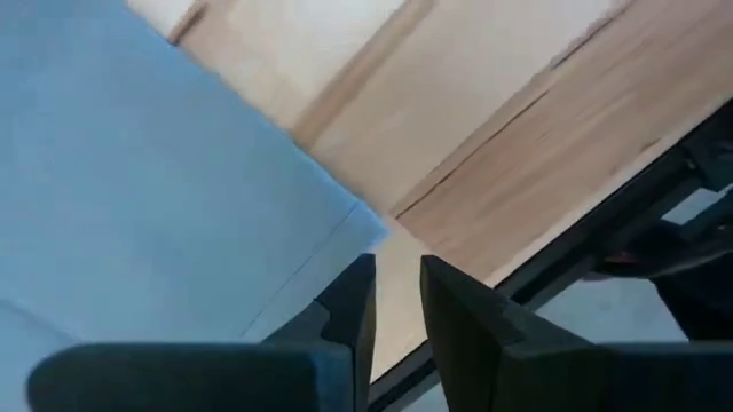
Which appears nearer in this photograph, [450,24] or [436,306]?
[436,306]

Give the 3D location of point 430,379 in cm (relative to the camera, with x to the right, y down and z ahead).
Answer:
(2.5, 7.2, 15.5)

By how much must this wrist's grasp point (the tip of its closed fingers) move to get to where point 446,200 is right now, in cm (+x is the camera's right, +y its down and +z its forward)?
(1.6, -2.2, 1.9)

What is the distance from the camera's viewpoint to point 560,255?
0.136m

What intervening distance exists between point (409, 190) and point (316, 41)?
0.181ft

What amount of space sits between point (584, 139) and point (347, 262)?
0.091m

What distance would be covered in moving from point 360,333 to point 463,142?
7.9 cm

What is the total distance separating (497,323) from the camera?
66 millimetres

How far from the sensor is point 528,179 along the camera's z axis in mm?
126

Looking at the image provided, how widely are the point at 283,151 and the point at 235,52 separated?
0.108 ft

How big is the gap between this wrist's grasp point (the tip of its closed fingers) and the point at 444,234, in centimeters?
3.0

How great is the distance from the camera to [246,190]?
0.415 feet

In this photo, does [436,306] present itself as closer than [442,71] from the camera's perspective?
Yes

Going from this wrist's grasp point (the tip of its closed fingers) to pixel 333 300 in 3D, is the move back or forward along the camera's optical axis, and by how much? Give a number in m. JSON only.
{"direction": "back", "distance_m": 0.036}

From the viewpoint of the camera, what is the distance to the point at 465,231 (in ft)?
0.434

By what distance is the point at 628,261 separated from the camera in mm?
129

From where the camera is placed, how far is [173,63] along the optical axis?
11.3cm

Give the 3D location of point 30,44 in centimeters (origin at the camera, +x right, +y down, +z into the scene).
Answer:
(-10.2, -5.0, 11.0)

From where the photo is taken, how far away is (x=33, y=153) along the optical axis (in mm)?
121

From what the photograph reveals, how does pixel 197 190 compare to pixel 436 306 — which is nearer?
pixel 436 306

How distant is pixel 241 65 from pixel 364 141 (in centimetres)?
4.4

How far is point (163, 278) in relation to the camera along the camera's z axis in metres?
0.138

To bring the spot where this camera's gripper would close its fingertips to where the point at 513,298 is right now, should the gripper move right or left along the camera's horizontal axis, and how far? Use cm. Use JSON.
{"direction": "right", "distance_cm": 4.5}

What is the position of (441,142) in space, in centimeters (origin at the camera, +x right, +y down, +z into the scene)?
(2.4, -2.2, 12.1)
